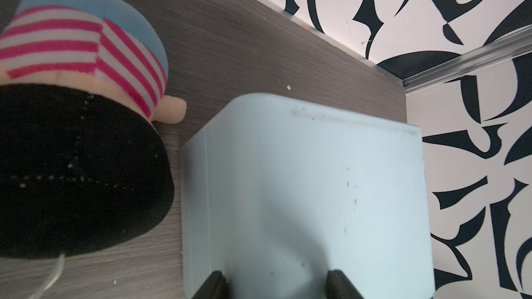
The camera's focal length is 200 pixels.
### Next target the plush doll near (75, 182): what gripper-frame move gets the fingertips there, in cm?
left 9.6 centimeters, up 3.8 centimeters, forward 2.4 centimeters

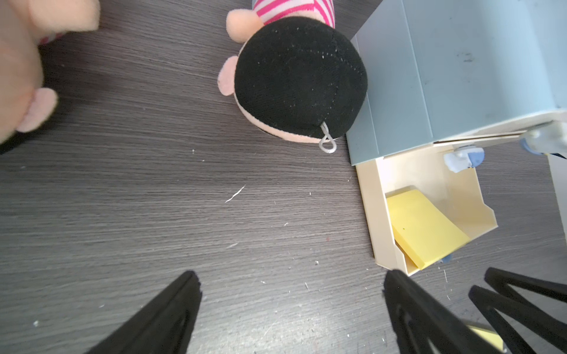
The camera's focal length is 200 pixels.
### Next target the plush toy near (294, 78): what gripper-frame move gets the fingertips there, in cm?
right 0.5 centimeters, up 8.0 centimeters, forward 8.8 centimeters

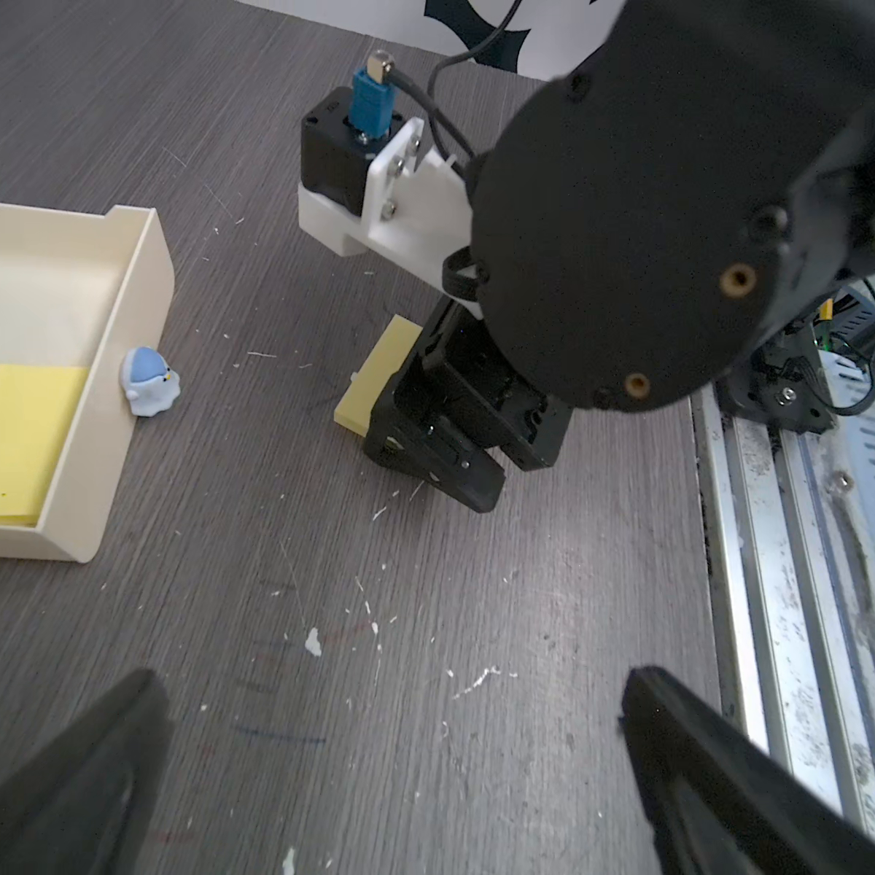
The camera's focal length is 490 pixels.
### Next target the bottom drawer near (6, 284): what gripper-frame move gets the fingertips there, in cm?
left 22.7 centimeters, up 2.5 centimeters, forward 23.6 centimeters

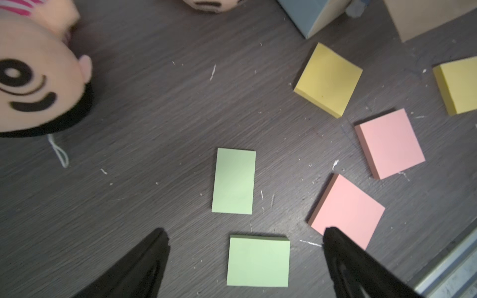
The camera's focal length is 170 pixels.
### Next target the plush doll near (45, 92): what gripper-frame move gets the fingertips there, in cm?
left 18.6 centimeters, up 5.7 centimeters, forward 9.9 centimeters

